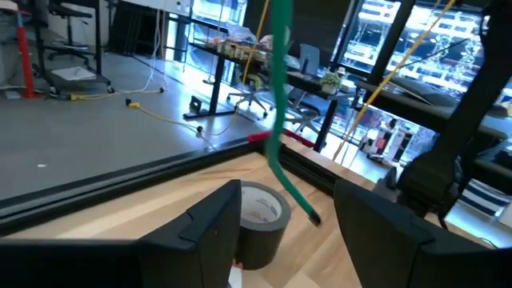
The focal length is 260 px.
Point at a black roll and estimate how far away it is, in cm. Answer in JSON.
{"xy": [266, 206], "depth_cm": 37.9}
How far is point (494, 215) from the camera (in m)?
2.416
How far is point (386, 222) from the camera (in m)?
0.066
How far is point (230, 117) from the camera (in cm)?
348.5
